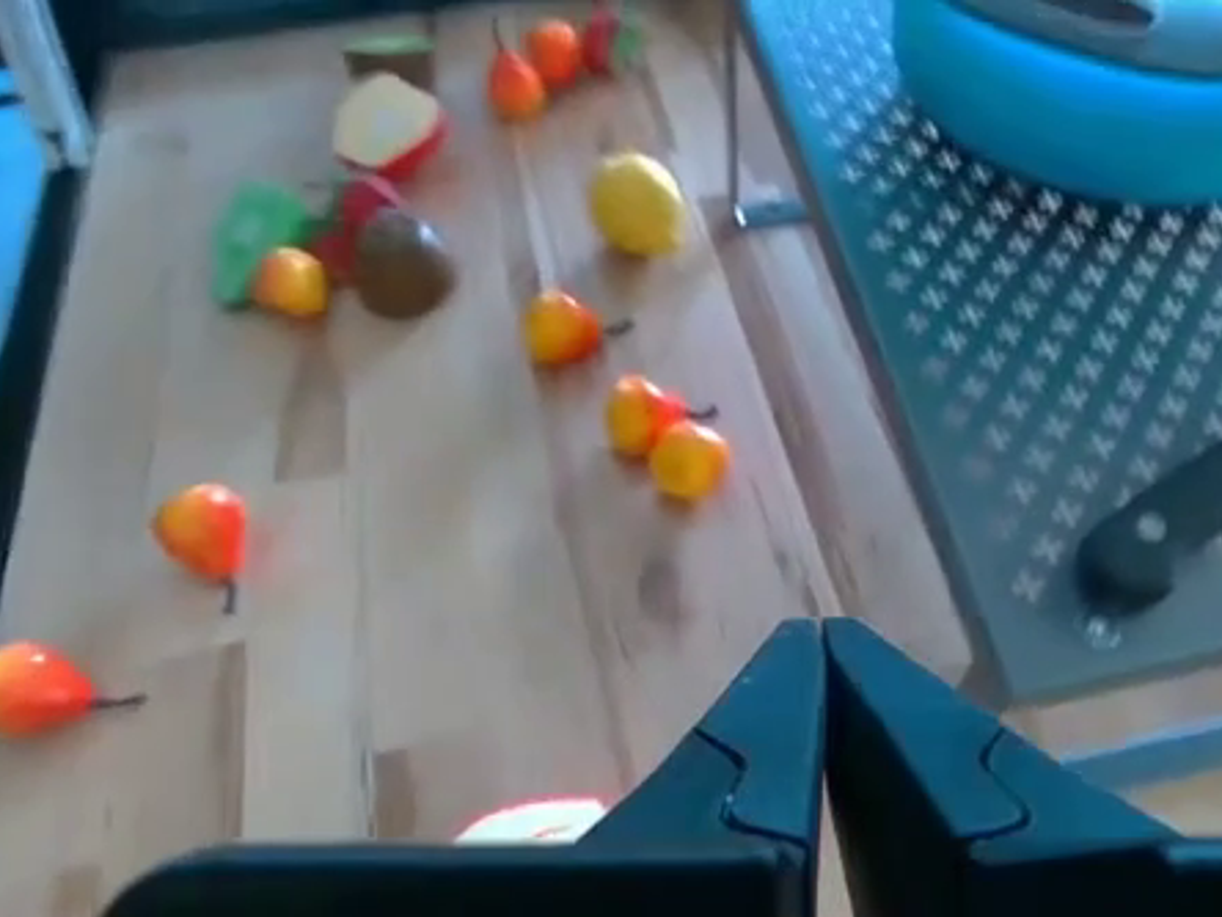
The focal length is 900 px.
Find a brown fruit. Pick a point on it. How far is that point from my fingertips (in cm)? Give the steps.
Where the fingertips would meet: at (833, 646), depth ≈ 10.9 cm
Brown fruit: at (403, 273), depth ≈ 41.5 cm
Forward = object depth − fingertip depth = 41.5 − 10.9 = 30.6 cm
Right of the fingertips ≈ -17.1 cm
Down from the fingertips ≈ -12.1 cm
Straight-line distance = √(forward² + right² + down²) = √(30.6² + (-17.1)² + (-12.1)²) = 37.1 cm
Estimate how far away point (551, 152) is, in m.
0.492
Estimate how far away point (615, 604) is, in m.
0.345
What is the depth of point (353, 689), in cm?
32.5
